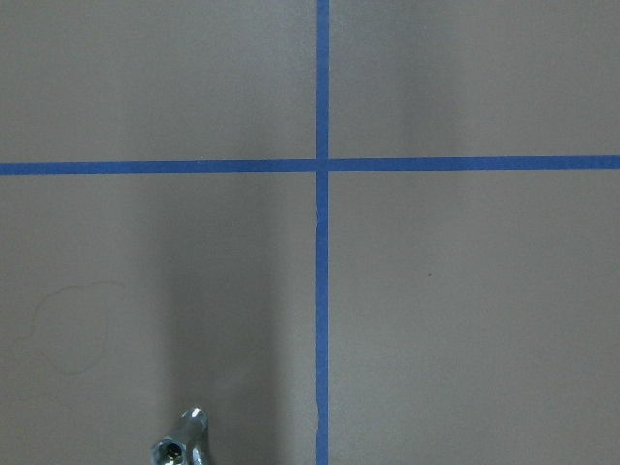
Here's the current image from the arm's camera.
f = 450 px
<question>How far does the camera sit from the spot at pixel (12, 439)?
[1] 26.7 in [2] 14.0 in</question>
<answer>[2] 14.0 in</answer>
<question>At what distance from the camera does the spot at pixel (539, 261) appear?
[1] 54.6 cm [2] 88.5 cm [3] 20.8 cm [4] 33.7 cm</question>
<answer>[4] 33.7 cm</answer>
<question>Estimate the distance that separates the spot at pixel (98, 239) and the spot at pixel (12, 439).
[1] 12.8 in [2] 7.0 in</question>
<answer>[2] 7.0 in</answer>
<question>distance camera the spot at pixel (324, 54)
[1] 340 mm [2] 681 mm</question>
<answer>[1] 340 mm</answer>
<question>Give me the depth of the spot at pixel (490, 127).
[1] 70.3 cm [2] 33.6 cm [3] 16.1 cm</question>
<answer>[2] 33.6 cm</answer>
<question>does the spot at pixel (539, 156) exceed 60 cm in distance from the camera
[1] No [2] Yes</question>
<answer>[1] No</answer>
